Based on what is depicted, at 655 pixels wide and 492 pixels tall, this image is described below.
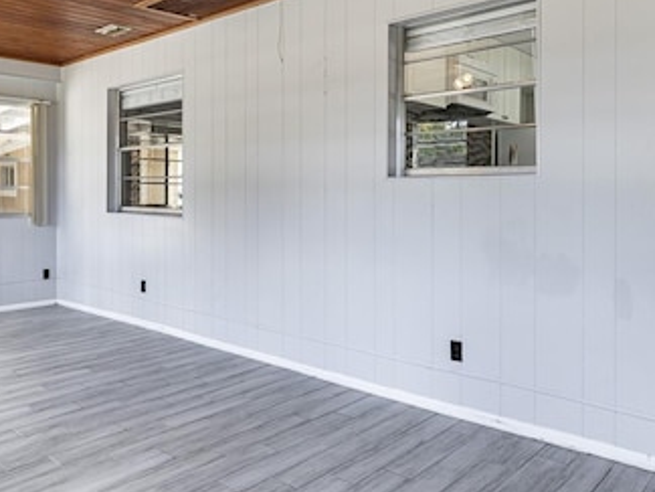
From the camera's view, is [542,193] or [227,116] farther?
[227,116]

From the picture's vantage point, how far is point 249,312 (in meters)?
4.69

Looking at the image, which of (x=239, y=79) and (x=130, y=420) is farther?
(x=239, y=79)

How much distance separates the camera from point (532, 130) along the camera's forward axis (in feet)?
10.7

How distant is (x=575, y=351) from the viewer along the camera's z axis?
10.2 feet

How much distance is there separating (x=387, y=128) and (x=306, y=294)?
53.4 inches

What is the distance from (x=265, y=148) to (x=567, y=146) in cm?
225

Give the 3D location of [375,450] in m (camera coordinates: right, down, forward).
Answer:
(0.24, 1.04, 3.09)

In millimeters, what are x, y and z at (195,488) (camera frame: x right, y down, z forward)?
(-604, 1083, 2656)

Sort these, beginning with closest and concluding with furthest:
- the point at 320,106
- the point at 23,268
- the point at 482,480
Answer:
the point at 482,480 < the point at 320,106 < the point at 23,268

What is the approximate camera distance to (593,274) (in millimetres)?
3026

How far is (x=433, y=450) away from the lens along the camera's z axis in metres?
3.11

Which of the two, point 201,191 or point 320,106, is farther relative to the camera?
point 201,191

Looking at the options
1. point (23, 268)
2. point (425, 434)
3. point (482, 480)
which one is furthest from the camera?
point (23, 268)

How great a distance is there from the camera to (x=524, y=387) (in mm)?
3296

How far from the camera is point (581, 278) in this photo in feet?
10.1

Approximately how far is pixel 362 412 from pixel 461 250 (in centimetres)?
115

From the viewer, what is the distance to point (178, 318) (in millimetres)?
5293

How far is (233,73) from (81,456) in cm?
308

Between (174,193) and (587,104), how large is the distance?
3.81m

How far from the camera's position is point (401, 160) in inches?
150

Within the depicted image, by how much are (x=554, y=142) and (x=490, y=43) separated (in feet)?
2.54

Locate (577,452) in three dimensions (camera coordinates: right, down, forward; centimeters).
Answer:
(126, 103, 311)
